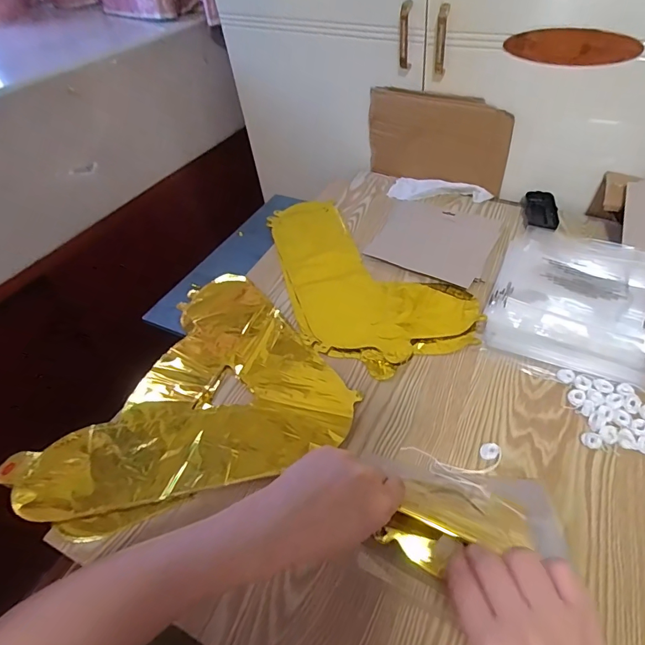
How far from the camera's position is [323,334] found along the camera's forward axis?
0.62 meters

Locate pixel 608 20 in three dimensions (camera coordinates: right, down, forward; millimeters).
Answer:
(423, -448, 556)

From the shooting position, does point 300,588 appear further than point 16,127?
No

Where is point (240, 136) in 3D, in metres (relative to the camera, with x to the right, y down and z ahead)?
(-0.224, -0.526, 1.180)

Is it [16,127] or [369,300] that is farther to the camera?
[16,127]

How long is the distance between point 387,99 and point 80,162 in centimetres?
62.6

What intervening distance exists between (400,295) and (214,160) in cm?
75.9

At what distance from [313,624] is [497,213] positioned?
0.70m

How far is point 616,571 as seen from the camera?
0.39m

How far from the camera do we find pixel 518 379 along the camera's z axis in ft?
1.76

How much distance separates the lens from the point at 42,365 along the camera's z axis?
0.93 m

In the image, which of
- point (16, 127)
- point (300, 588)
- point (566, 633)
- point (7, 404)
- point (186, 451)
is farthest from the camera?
point (7, 404)

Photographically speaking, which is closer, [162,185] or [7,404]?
[7,404]

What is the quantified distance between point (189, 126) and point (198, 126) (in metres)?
0.02

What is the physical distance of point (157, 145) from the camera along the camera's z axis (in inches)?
40.78

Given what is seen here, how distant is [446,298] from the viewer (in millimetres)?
638

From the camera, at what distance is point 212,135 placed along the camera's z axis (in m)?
1.14

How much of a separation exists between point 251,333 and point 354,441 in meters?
0.23

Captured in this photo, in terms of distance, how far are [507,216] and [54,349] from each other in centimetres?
94.2

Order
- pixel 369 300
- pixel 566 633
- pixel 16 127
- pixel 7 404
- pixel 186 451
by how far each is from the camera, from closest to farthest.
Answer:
pixel 566 633 < pixel 186 451 < pixel 369 300 < pixel 16 127 < pixel 7 404

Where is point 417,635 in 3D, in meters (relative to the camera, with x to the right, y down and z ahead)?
(0.086, 0.273, 0.382)

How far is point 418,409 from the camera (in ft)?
1.73

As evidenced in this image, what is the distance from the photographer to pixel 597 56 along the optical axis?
0.58 metres
